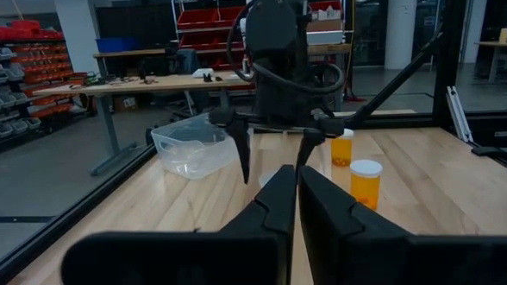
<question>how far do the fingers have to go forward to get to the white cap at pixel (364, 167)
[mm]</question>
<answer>267 millimetres</answer>
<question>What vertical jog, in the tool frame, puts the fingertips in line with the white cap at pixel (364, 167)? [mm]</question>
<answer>132 millimetres down</answer>
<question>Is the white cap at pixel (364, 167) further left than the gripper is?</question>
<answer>no</answer>
